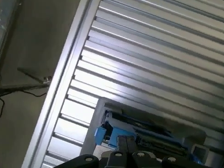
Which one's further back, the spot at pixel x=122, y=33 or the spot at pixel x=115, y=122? The spot at pixel x=122, y=33
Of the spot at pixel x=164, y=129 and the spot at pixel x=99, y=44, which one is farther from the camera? The spot at pixel x=99, y=44
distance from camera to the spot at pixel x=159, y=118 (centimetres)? ~34.5 cm
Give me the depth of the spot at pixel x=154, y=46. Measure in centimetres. ~34.6 cm
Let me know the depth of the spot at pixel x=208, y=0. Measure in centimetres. ~34.2 cm
